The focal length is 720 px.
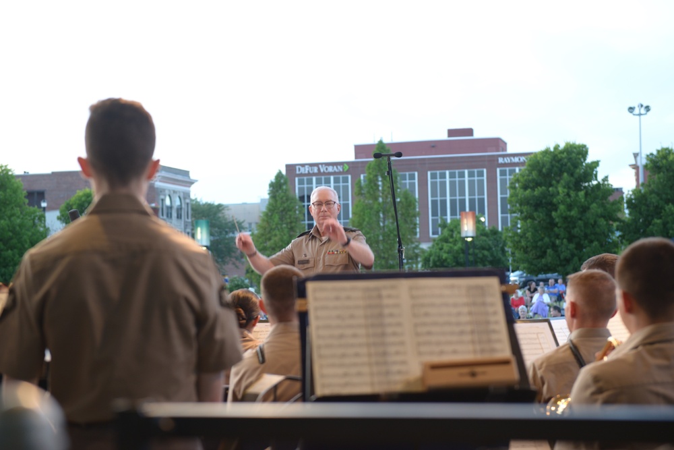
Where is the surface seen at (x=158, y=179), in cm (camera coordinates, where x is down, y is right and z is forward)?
(-398, -1553, 6253)

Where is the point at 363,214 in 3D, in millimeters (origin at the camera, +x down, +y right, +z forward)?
(-716, 1767, 47812)

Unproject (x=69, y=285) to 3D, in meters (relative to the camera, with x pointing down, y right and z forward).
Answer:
(0.18, -0.77, 2.09)

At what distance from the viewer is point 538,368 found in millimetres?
3582

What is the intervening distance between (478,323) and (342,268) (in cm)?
397

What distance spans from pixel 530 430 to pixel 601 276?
7.49 ft

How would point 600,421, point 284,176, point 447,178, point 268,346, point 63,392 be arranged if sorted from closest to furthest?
point 600,421
point 63,392
point 268,346
point 284,176
point 447,178

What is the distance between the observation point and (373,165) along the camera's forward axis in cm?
4866

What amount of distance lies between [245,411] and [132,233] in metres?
0.86

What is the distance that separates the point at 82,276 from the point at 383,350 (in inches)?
35.9

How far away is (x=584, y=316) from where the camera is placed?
3586 millimetres

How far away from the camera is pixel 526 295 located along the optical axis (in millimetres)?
30078

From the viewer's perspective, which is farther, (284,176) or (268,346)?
(284,176)

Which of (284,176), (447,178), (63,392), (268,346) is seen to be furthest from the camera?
(447,178)

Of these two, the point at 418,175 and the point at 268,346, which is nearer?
the point at 268,346

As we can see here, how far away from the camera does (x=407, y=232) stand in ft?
158

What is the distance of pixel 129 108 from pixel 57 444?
1.33m

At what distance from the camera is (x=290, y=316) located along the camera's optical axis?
142 inches

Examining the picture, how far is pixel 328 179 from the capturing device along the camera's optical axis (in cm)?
6662

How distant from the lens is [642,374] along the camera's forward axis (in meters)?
2.55

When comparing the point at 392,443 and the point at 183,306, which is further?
the point at 392,443

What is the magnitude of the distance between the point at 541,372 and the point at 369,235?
4414cm

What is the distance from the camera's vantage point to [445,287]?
2.29 meters
